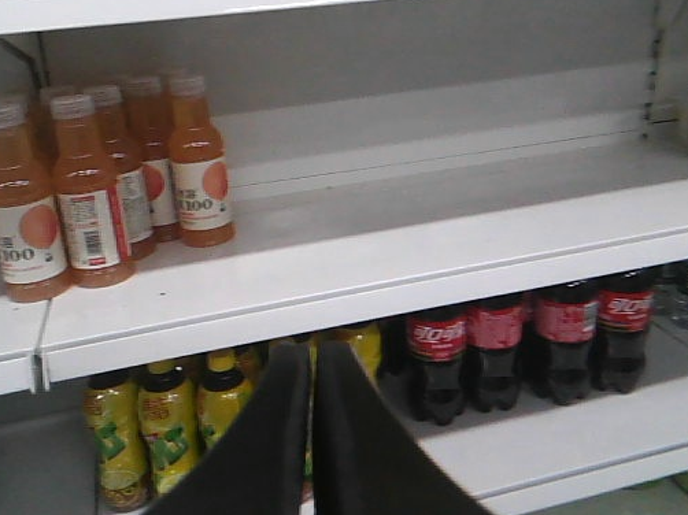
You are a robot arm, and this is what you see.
the spot at x=0, y=239 distance to camera: 0.657 m
the spot at x=466, y=352 observed depth: 0.930 m
measured depth of the coke bottles located at x=500, y=352: 0.918 m
